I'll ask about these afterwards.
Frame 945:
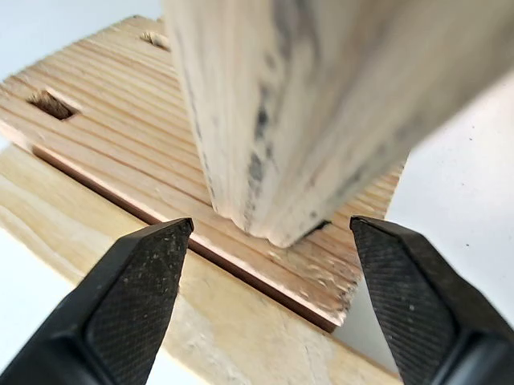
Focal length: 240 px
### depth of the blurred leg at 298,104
Estimated at 4.6 cm.

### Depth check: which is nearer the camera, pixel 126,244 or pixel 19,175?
Pixel 126,244 is in front.

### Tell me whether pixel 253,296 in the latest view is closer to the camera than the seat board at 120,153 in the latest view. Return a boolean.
true

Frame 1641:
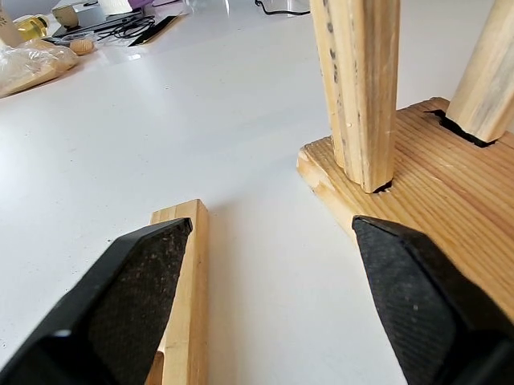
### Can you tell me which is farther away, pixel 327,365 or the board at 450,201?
That would be the board at 450,201.

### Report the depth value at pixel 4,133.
Maybe 33.8 cm.

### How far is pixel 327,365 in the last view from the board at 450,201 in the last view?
I'd say 11.7 cm.

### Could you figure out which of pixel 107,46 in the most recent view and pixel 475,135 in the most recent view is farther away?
Pixel 107,46 in the most recent view lies farther out.

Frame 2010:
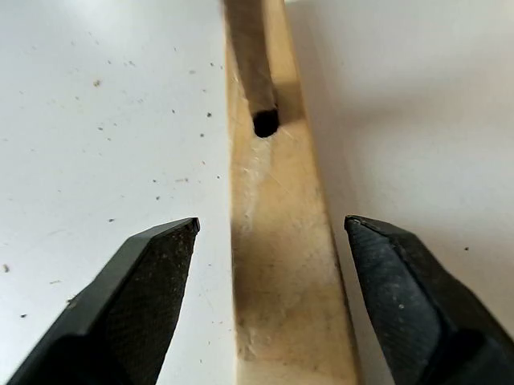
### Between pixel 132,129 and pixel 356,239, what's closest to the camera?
The closer one is pixel 356,239.

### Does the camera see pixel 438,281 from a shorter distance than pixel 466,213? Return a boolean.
true

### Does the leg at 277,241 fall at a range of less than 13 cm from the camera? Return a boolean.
true

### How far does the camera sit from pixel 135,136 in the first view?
Maybe 13.4 cm.

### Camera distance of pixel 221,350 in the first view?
Pixel 221,350 in the first view sits about 9.5 cm away.

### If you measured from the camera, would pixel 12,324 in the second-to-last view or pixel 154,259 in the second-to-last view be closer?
Looks like pixel 154,259 in the second-to-last view.

